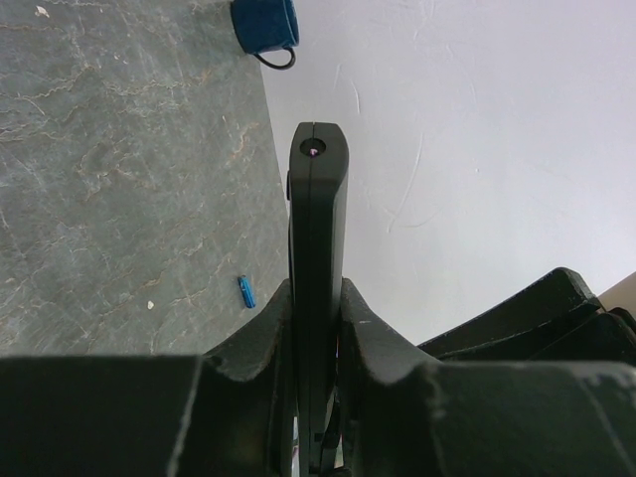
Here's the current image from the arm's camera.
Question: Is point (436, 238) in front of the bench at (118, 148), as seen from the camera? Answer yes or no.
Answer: no

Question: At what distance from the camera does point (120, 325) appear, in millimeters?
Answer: That's 262 millimeters.

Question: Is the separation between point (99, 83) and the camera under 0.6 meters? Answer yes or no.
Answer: yes

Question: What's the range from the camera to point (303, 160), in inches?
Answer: Approximately 3.5 inches.

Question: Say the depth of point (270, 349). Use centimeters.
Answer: Maybe 8.4 centimeters.

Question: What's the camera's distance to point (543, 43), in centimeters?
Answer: Approximately 67.9 centimeters.

